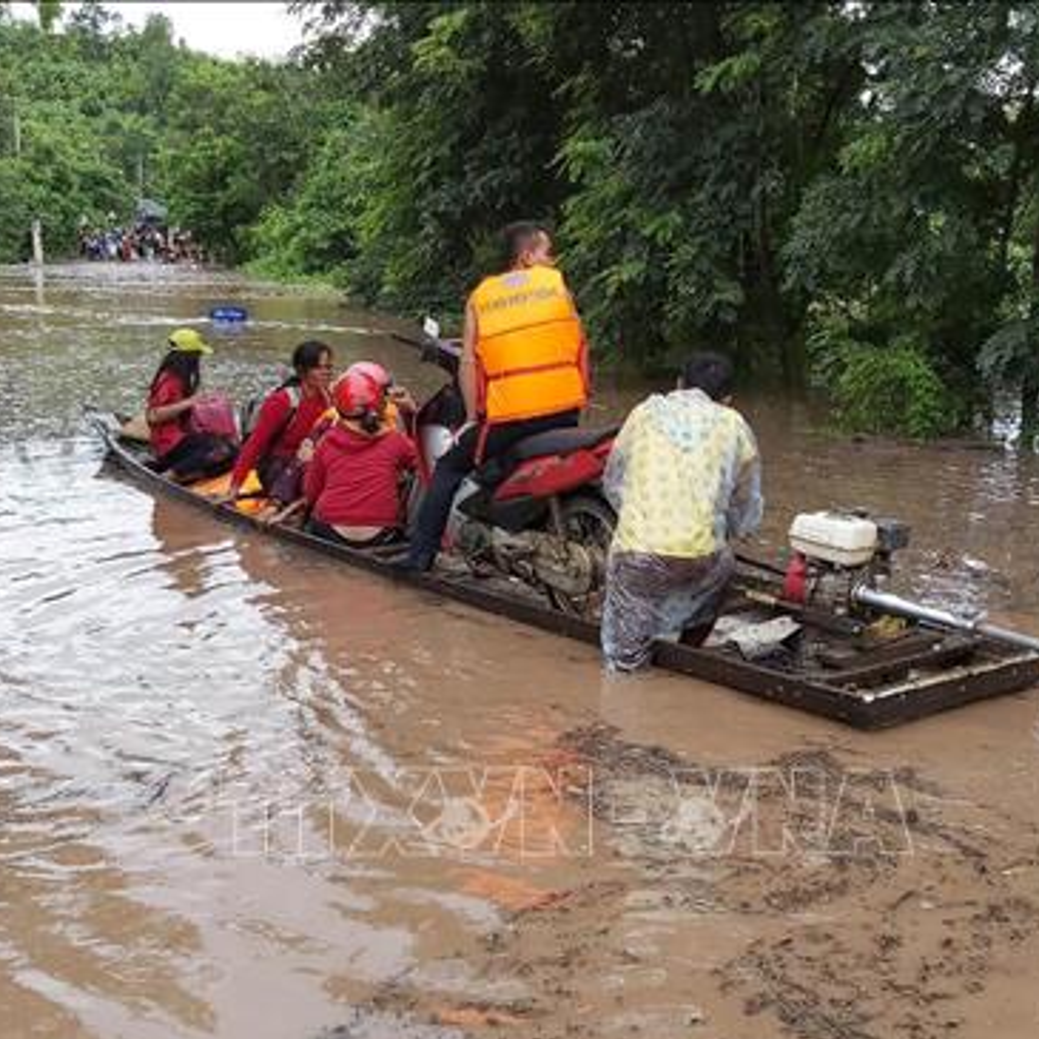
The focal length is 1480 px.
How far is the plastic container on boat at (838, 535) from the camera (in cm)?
591.8
